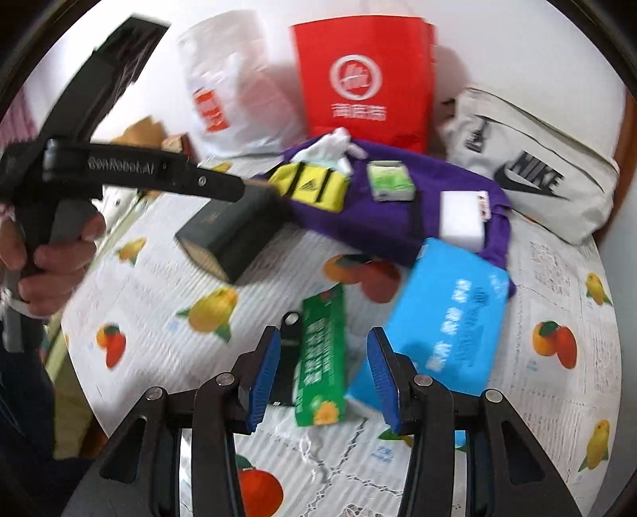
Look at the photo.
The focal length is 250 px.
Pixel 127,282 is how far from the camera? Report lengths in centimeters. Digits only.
28.9
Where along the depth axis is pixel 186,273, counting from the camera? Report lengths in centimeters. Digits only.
28.7
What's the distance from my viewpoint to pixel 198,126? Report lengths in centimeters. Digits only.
43.2
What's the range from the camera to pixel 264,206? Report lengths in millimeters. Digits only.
266
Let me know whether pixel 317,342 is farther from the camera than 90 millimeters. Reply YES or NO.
YES
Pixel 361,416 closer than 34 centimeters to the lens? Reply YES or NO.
YES
